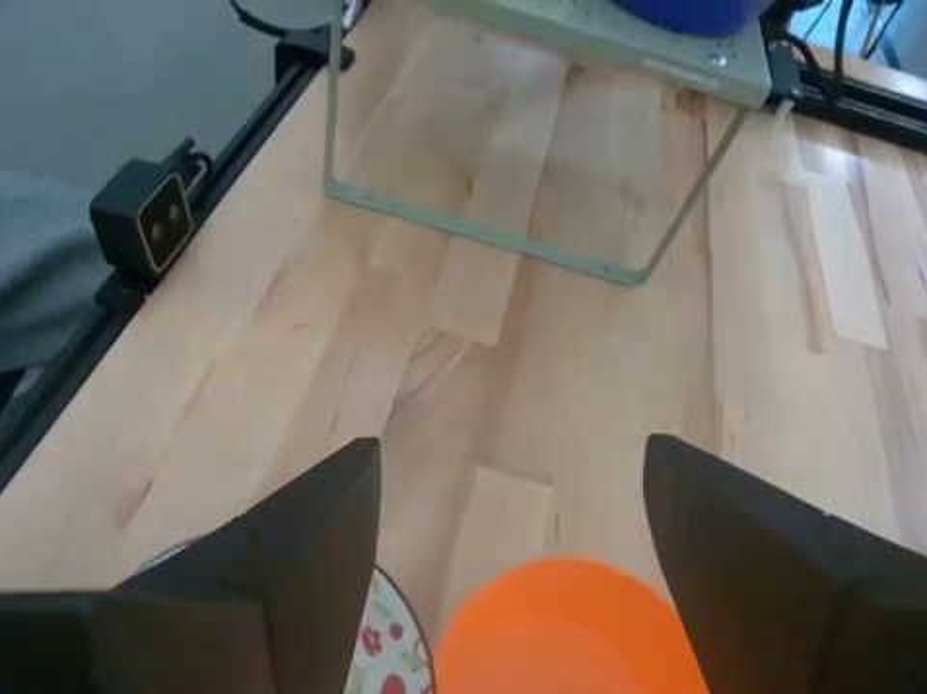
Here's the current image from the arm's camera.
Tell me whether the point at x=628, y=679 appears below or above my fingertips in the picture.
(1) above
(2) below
2
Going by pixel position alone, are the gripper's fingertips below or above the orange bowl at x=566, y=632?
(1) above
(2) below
1
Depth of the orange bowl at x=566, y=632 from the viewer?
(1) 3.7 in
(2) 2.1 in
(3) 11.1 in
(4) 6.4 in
3
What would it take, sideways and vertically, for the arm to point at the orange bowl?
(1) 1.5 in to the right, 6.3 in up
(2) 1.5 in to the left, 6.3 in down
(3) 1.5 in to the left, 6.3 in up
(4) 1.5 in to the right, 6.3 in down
4
